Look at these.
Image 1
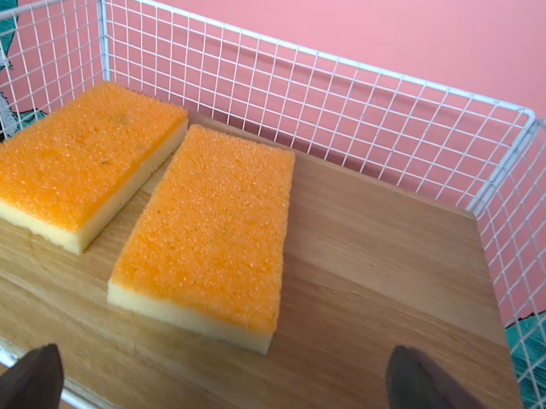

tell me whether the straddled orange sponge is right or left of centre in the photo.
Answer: Left
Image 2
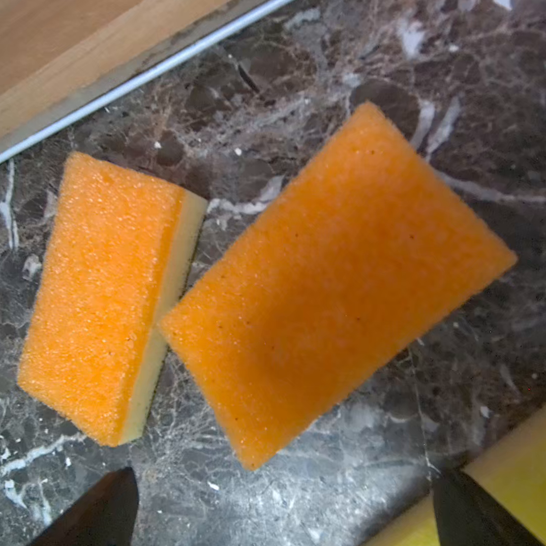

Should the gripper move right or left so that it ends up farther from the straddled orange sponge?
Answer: Left
